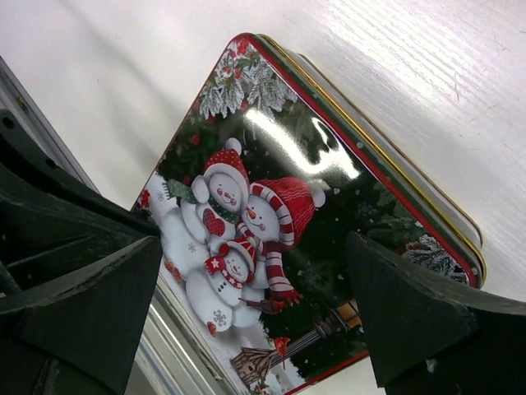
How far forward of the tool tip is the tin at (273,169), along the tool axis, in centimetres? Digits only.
4.1
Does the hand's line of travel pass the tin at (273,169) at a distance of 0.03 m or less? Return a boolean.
True
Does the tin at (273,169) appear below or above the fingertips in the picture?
Above
